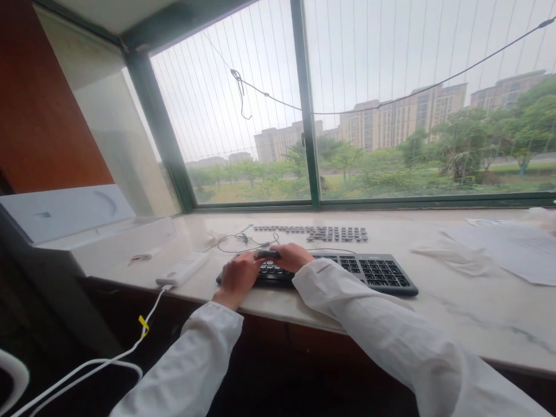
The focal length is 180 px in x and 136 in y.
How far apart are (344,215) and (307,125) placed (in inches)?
23.16

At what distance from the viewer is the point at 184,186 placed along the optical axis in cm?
126.2

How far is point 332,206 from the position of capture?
0.982 m

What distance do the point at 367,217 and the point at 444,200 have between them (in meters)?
0.412

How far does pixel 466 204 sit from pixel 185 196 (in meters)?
1.585

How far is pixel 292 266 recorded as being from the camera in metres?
0.400

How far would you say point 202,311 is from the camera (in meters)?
0.317

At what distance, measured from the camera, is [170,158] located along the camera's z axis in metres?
1.180

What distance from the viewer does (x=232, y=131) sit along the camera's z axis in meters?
3.476

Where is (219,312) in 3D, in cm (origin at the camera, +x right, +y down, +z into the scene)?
(-10.4, 24.3, 31.7)

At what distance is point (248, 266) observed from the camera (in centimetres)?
38.9

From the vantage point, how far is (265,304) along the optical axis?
355 millimetres

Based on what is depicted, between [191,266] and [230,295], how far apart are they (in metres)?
0.217

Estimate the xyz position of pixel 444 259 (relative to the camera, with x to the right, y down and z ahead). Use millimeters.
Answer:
(399, 160, 441)

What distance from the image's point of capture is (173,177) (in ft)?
4.048

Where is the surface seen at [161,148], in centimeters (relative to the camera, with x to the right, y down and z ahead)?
(-75.5, -51.6, 113.8)

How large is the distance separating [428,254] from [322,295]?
346 mm
